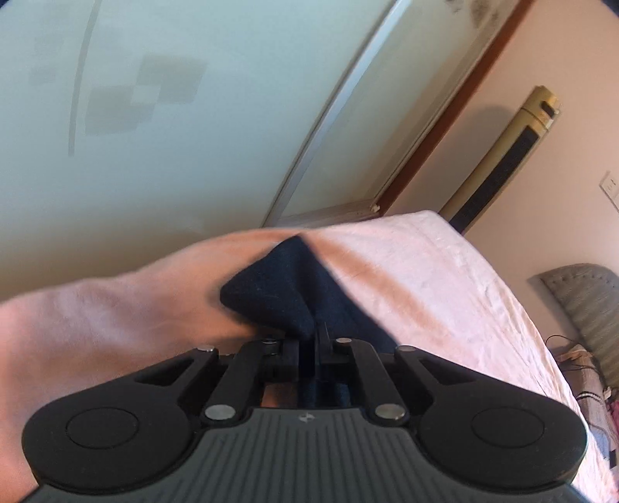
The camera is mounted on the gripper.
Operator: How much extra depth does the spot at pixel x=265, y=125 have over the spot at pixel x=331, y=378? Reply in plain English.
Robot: The depth of the spot at pixel x=265, y=125 exceeds that of the spot at pixel x=331, y=378 by 367 mm.
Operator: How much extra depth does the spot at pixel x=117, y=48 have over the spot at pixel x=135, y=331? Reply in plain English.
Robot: The depth of the spot at pixel x=117, y=48 exceeds that of the spot at pixel x=135, y=331 by 68 mm.
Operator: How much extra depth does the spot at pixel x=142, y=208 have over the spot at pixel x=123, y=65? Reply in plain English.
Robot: The depth of the spot at pixel x=142, y=208 exceeds that of the spot at pixel x=123, y=65 by 189 mm.
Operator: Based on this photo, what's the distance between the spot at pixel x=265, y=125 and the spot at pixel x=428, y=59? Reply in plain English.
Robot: The distance from the spot at pixel x=265, y=125 to the spot at pixel x=428, y=59 is 587 mm.
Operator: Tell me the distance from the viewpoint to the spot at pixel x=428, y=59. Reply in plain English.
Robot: The camera is separated from the spot at pixel x=428, y=59 by 646 mm.
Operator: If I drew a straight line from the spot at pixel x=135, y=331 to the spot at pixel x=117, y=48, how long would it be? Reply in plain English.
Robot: distance from the spot at pixel x=135, y=331 to the spot at pixel x=117, y=48 is roughly 292 mm
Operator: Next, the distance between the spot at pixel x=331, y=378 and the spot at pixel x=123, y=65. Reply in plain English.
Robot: The distance of the spot at pixel x=331, y=378 from the spot at pixel x=123, y=65 is about 354 mm.
